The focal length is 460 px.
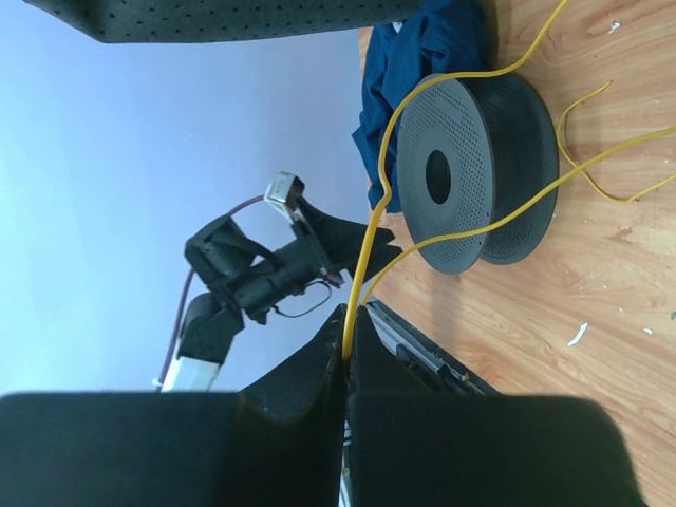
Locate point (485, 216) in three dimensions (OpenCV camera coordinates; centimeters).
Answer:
(12.6, -3.2, 37.9)

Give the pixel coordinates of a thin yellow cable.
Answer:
[667, 134]

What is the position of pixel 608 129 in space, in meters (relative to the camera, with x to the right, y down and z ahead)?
(0.203, -0.093, 0.324)

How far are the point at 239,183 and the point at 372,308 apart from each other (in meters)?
0.363

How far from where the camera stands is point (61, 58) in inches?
30.68

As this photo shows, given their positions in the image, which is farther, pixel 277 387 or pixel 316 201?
pixel 316 201

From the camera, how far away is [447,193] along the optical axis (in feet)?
1.538

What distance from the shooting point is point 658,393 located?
30.7 centimetres

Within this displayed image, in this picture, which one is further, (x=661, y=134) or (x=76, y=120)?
(x=76, y=120)

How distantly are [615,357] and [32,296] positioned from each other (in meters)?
0.897

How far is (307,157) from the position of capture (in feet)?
2.971

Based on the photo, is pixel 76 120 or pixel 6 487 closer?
pixel 6 487

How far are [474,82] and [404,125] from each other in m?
0.128

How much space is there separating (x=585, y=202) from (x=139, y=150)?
0.746 metres

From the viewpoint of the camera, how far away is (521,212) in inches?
15.46

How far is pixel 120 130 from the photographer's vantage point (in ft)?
2.690

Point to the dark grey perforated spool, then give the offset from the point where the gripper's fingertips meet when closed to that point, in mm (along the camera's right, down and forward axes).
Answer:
[471, 174], offset (112, -87, 240)

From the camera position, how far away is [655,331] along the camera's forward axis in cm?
30.4

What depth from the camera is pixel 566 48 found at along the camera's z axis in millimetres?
354
